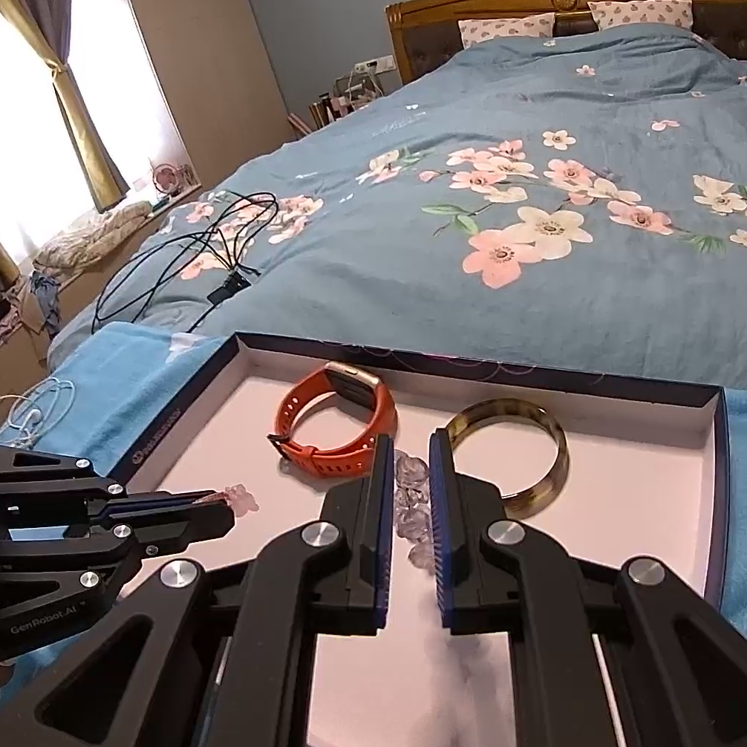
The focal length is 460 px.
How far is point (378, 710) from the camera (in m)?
0.128
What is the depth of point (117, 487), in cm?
15.8
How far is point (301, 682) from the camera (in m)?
0.050
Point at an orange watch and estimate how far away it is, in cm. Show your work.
Pixel: (350, 382)
Edge pixels: (304, 470), (364, 371)
Span in the image = sqrt((364 - 304)**2 + (470 - 371)**2) = 116 px
True span ~ 6.1 cm
Depth = focal length * true span / span in the image = 460 * 6.1 / 116 = 24.2 cm
